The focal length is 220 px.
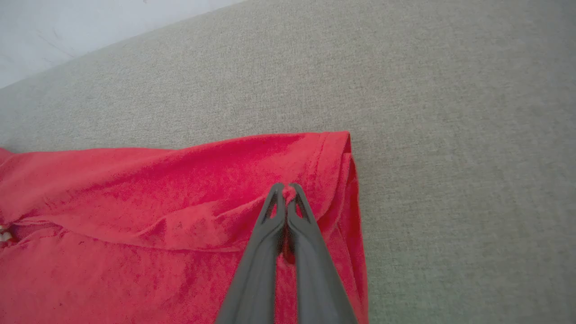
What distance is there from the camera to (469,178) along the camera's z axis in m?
0.131

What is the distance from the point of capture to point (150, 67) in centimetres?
23.2

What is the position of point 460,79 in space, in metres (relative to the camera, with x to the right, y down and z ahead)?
(0.126, -0.060, 0.158)

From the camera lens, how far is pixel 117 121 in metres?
0.206

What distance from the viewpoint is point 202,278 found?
0.431 ft

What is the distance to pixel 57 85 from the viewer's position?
265 millimetres

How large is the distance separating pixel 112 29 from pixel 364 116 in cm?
53.3

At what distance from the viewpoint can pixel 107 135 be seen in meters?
0.201

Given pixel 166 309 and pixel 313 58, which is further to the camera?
pixel 313 58

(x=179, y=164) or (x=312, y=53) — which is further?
(x=312, y=53)

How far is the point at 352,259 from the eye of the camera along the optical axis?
0.406ft

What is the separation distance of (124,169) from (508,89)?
11.13 inches

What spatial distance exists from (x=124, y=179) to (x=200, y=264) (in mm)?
90

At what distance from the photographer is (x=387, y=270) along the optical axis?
0.123 metres

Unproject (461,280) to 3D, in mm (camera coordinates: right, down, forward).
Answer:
(93, 63, 114)

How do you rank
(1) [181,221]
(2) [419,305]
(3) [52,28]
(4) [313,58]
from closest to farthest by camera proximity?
(2) [419,305] < (1) [181,221] < (4) [313,58] < (3) [52,28]

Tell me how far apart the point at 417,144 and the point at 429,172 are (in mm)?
20

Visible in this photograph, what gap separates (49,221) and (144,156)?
9.5 cm

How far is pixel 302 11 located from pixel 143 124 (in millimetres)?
192

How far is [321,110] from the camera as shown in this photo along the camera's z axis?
169 millimetres

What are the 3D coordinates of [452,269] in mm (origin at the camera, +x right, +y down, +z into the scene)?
(89, 58, 116)

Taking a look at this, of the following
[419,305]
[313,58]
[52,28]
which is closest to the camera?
[419,305]
